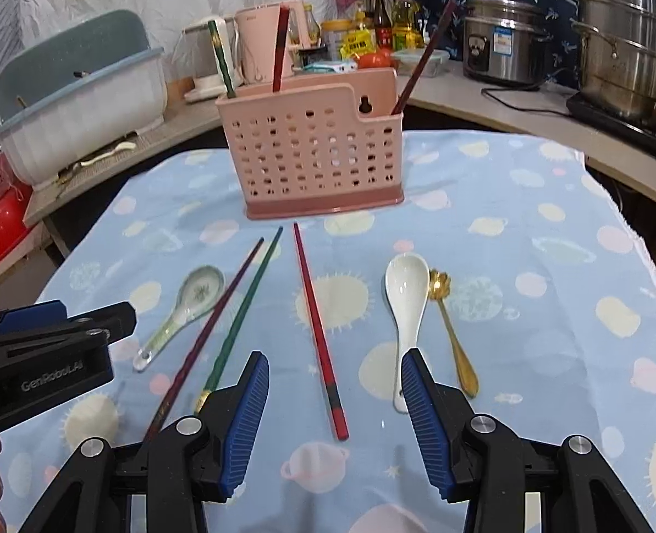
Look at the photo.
camera to point x=495, y=60 distance pls
Report lengths in inches. Round it. Use a full sentence. Point x=495, y=60 lies at roughly 28 in from the camera.
How much is the distance from point x=453, y=290 to point x=517, y=456, in inches? Round it. Use a full sentence. In the real scene, point x=453, y=290 and point x=517, y=456 are separated by 9 in, point to point.
What distance separates point x=380, y=377 from the camera, in inches? Round it. Use a full sentence. In this image, the depth of point x=380, y=377 is roughly 9 in.
